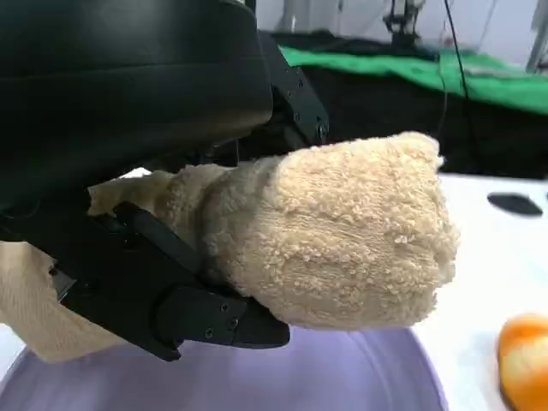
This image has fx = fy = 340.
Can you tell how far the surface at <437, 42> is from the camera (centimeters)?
148 centimetres
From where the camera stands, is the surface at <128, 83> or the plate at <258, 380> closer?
the surface at <128, 83>
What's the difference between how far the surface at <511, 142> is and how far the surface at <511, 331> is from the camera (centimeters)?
51 centimetres
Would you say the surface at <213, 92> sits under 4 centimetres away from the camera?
no
